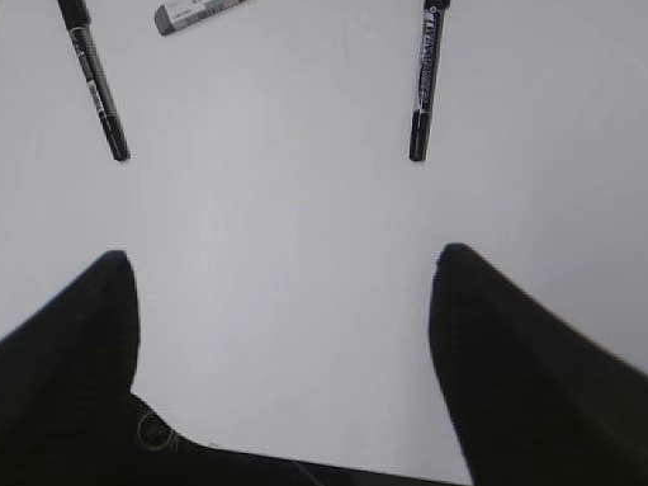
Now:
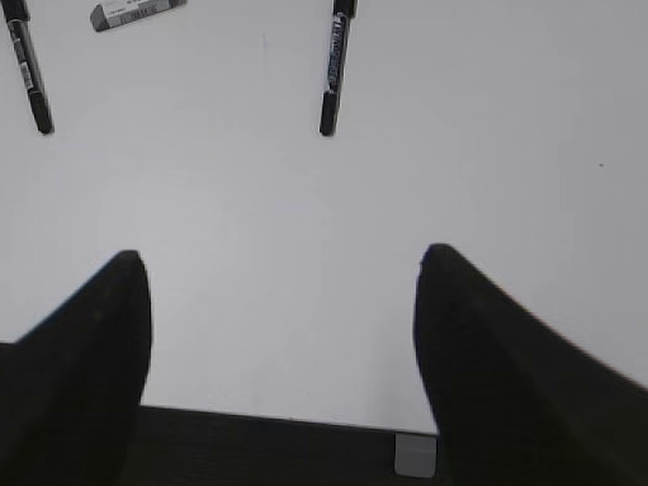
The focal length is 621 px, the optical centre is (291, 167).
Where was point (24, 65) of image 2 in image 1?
[92, 83]
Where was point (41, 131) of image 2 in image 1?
[115, 158]
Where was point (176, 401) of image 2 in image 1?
[269, 451]
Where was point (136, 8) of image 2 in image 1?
[202, 9]
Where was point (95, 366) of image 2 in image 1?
on the gripper
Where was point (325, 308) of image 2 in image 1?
[415, 361]
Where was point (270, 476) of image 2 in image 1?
out of view
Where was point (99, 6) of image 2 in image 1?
[162, 8]
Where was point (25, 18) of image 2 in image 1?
[86, 21]
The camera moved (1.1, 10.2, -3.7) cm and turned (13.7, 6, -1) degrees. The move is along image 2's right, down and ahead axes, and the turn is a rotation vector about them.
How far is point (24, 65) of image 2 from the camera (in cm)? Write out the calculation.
Same point in image 1: (92, 83)
Lens distortion: small
With the camera's turn undone = (92, 83) rotated by (-13.7, -6, 1) degrees = (19, 228)
Shift in y = 228 − 65 = 163 px
Pixels from centre = 228 − 167 = 61 px
Depth = (focal length × move down − pixels from centre × move ahead) / shift = (621 × 10.2 − 61 × (-3.7)) / 163 = (6334.2 − (-225.7)) / 163 = 6559.9 / 163 = 40.2 cm
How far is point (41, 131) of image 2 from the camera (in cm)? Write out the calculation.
Same point in image 1: (115, 158)
Lens distortion: small
With the camera's turn undone = (115, 158) rotated by (-13.7, -6, 1) degrees = (35, 308)
Shift in y = 308 − 131 = 177 px
Pixels from centre = 308 − 167 = 141 px
Depth = (focal length × move down − pixels from centre × move ahead) / shift = (621 × 10.2 − 141 × (-3.7)) / 177 = (6334.2 − (-521.7)) / 177 = 6855.9 / 177 = 38.7 cm
